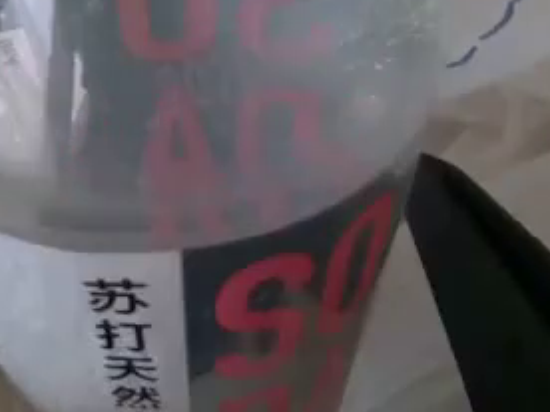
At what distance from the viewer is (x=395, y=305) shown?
8.16 inches

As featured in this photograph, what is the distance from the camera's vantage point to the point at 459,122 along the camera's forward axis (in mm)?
195

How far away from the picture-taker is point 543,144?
0.203m

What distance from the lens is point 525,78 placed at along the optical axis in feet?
0.636
